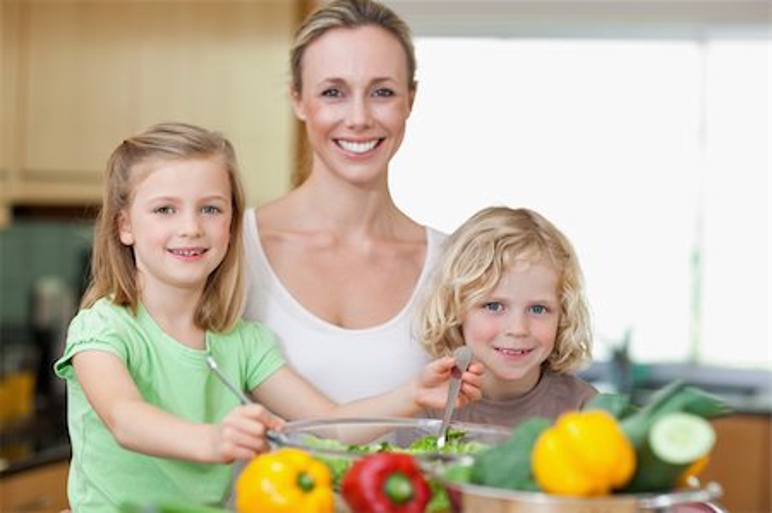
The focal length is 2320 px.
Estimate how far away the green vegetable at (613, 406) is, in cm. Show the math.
Opposite edges: (591, 398), (635, 411)
Actual size ≈ 4.2 cm
Size in the image = √((635 − 591)² + (411 − 398)²) = 46 px
Distance = focal length × actual size ÷ size in the image = 2320 × 4.2 ÷ 46 = 211.8 cm
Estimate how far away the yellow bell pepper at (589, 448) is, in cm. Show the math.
Opposite edges: (531, 454), (635, 454)
Actual size ≈ 8.8 cm
Size in the image = 635 − 531 = 104 px
Distance = focal length × actual size ÷ size in the image = 2320 × 8.8 ÷ 104 = 196.3 cm
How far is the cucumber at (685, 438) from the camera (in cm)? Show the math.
Opposite edges: (647, 438), (715, 438)
Actual size ≈ 5.8 cm
Size in the image = 715 − 647 = 68 px
Distance = focal length × actual size ÷ size in the image = 2320 × 5.8 ÷ 68 = 197.9 cm
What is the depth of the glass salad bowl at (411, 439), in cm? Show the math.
Opposite edges: (272, 433), (507, 433)
Actual size ≈ 22.7 cm
Size in the image = 507 − 272 = 235 px
Distance = focal length × actual size ÷ size in the image = 2320 × 22.7 ÷ 235 = 224.1 cm
